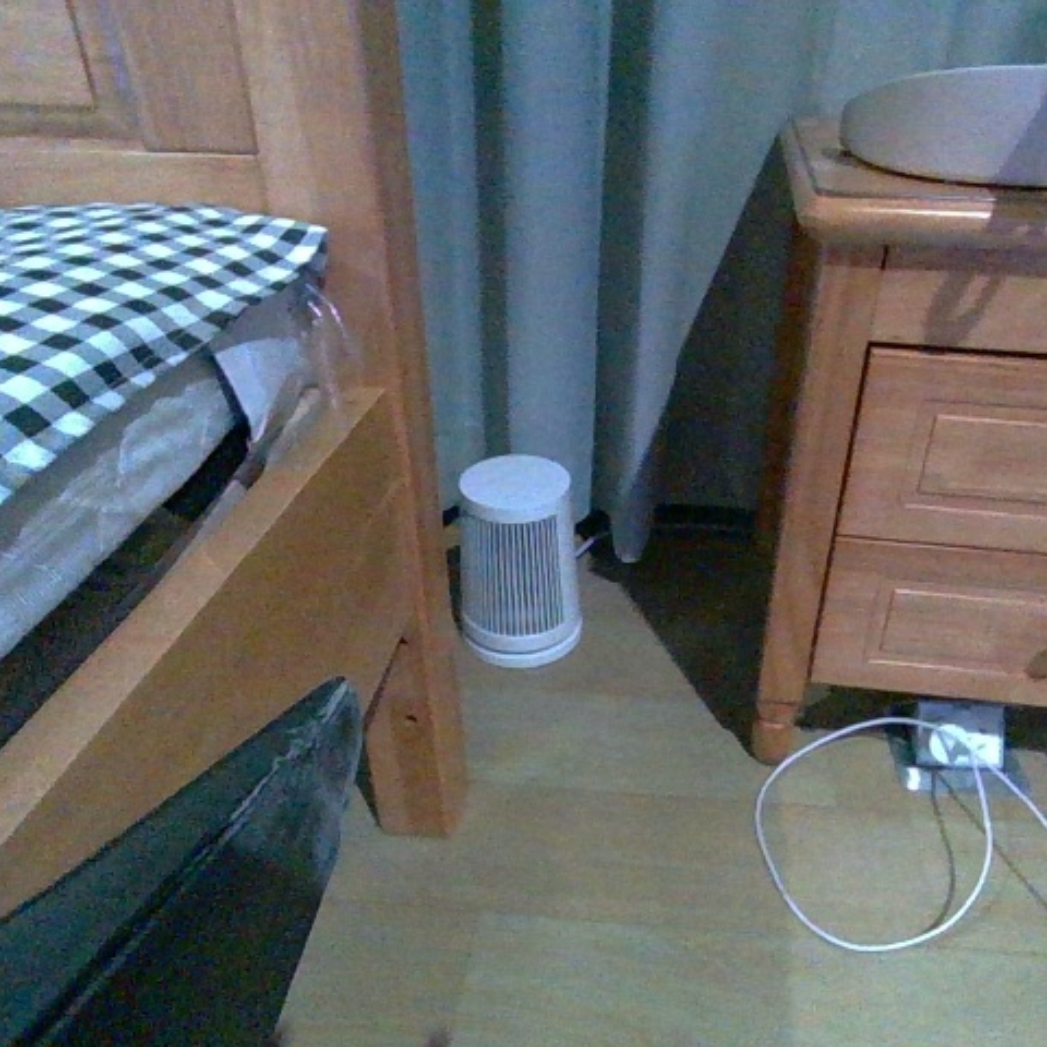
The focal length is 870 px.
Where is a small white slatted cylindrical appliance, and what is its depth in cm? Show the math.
Position in the image: (520, 559)
Edges: (520, 454), (520, 666)
Apparent size = 666 - 454 = 212 px
Physical size ≈ 21.8 cm
Depth = focal length × physical size / apparent size = 870 × 21.8 / 212 = 89.5 cm
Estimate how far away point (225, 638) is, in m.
0.321
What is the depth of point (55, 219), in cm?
39.2
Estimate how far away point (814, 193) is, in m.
0.530
